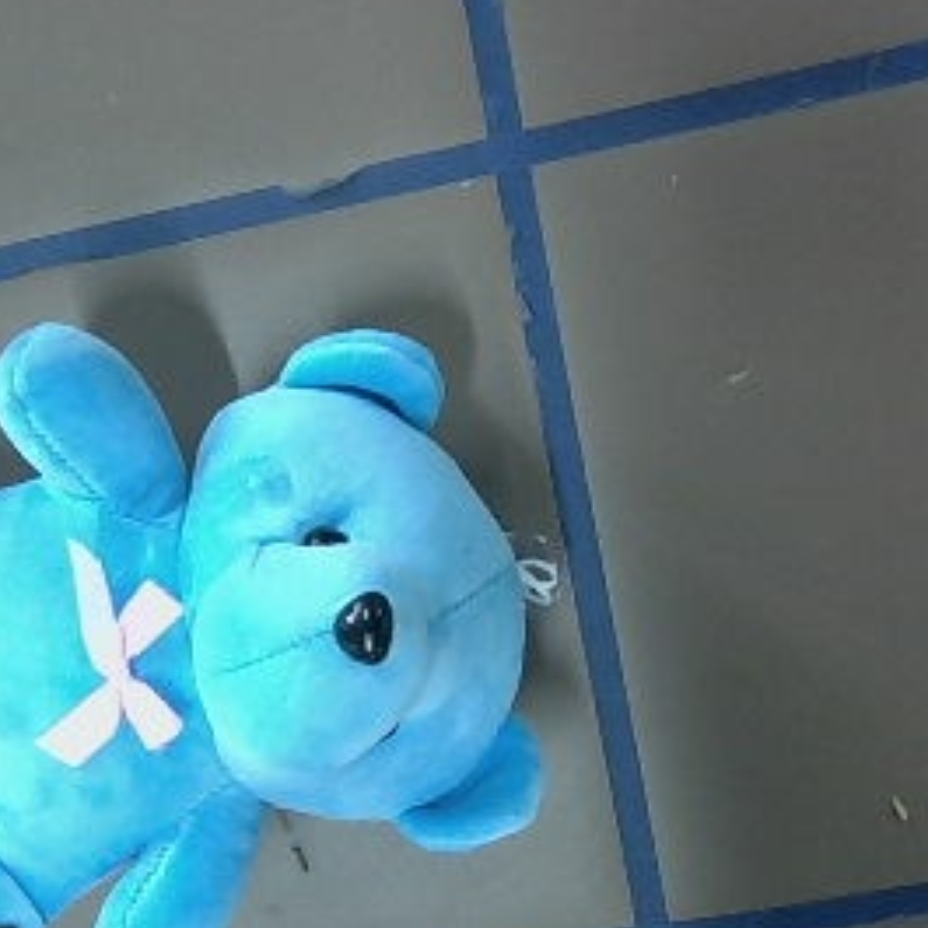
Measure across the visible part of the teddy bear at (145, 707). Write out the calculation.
Real span ≈ 16.1 cm
Endpoints: (3, 348), (229, 917)
Apparent span = √((229 - 3)² + (917 - 348)²) = 612 px
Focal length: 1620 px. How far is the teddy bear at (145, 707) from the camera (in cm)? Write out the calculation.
Depth = focal length · real span / apparent span = 1620 · 16.1 / 612 = 42.6 cm
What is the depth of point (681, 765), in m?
0.469
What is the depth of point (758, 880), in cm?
47.2
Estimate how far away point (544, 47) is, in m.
0.442
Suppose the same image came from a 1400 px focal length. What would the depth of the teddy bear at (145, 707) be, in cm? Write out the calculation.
Depth = focal length · real span / apparent span = 1400 · 16.1 / 612 = 36.8 cm
